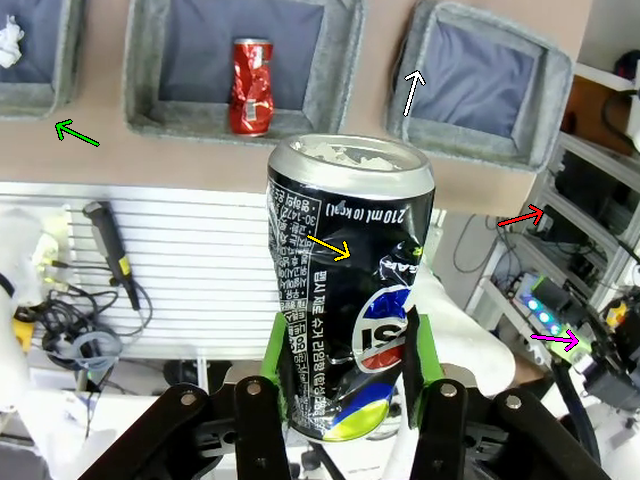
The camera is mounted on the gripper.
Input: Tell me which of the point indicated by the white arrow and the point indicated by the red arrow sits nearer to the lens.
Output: the point indicated by the white arrow
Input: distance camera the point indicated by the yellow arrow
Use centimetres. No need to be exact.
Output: 11 cm
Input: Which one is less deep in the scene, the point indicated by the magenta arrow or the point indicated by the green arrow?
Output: the point indicated by the magenta arrow
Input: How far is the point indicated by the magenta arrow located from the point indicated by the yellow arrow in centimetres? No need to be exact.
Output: 28 cm
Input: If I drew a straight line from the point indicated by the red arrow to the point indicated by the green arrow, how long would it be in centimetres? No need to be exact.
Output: 199 cm
